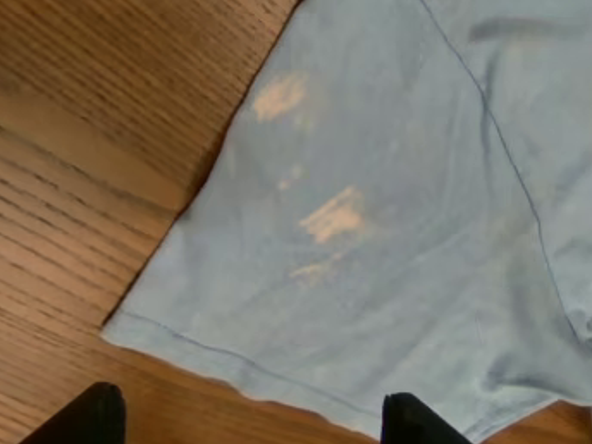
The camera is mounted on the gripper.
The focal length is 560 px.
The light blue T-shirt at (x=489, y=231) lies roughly 17 cm from the fingertips.
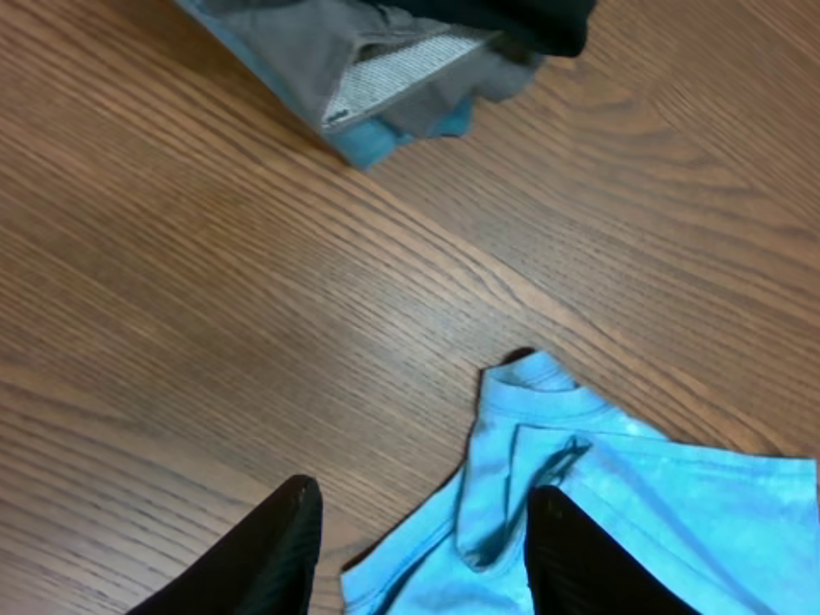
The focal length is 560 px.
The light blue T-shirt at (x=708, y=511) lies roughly 29 cm from the fingertips.
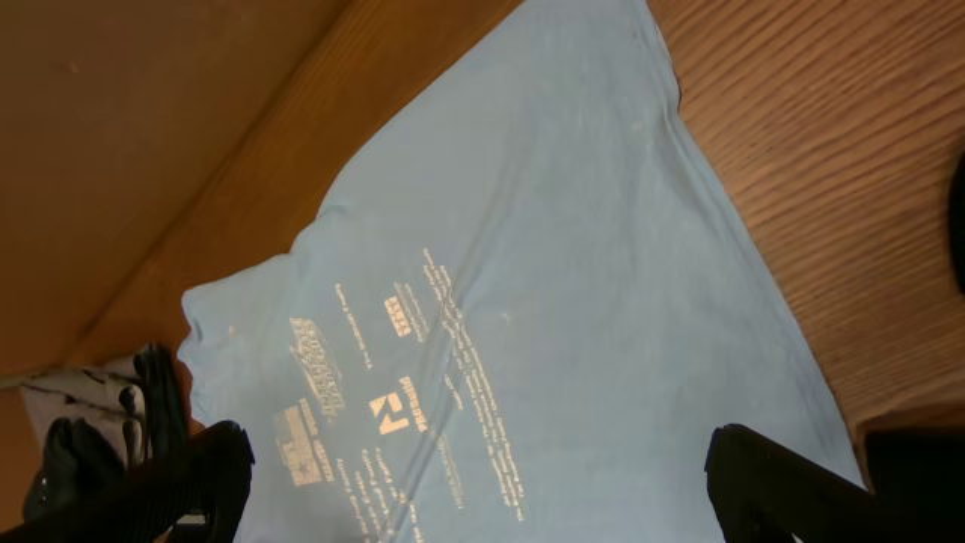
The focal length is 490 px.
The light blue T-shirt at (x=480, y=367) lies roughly 36 cm from the fingertips.
